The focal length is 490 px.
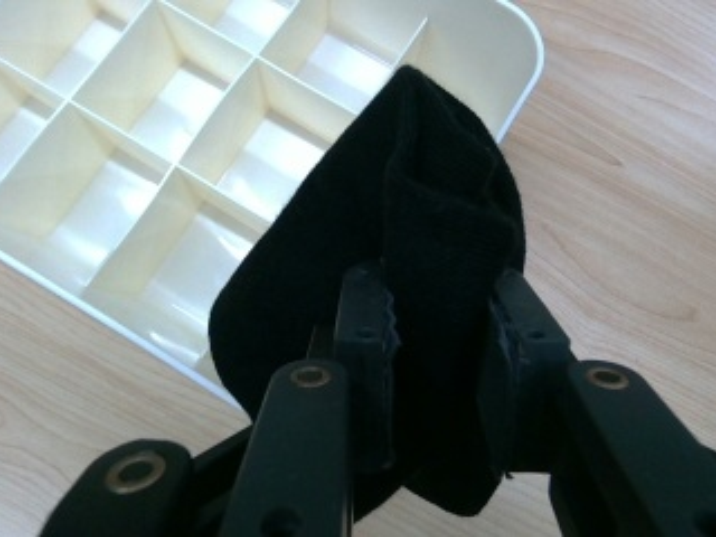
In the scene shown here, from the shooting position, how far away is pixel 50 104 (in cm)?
25.8

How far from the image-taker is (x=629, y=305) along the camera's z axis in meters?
0.26

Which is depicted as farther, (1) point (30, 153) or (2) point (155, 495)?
(1) point (30, 153)

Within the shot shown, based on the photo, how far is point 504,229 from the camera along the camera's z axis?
82 mm

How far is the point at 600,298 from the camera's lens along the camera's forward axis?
0.26 meters

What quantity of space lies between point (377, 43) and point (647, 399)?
0.837ft

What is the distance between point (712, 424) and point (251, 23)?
13.34 inches

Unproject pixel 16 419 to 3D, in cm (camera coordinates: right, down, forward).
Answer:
(-16.5, 7.3, 24.4)

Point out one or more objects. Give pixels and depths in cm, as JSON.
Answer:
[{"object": "folded black cloth", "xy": [406, 258], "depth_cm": 8.8}]

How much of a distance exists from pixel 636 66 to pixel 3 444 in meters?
0.40

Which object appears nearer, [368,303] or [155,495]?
[155,495]

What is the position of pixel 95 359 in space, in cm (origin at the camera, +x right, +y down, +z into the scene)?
(-13.1, 4.5, 25.0)

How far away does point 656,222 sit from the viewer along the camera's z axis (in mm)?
268

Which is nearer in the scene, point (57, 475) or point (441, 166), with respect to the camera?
point (441, 166)

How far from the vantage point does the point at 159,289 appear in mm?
253

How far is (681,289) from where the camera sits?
261mm

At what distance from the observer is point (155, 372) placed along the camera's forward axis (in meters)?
0.25

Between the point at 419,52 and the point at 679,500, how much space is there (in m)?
0.25
